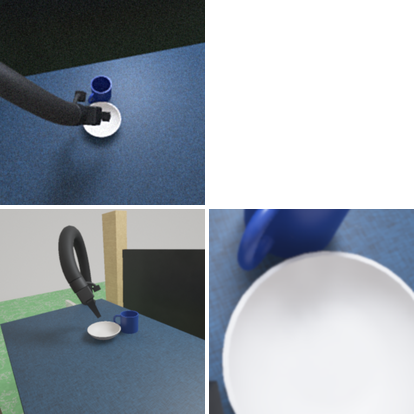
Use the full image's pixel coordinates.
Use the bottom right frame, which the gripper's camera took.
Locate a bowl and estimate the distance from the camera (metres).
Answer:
(331, 362), 0.191 metres

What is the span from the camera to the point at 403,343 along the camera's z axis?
194 mm

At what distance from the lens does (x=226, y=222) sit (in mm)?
203

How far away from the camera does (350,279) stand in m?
0.192

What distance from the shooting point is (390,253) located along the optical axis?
23.2 cm

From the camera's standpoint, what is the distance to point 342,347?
0.196 meters

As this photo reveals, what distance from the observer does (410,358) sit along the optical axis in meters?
0.189

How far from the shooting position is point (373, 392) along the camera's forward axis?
191 mm

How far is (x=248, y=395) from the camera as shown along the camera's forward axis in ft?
0.508
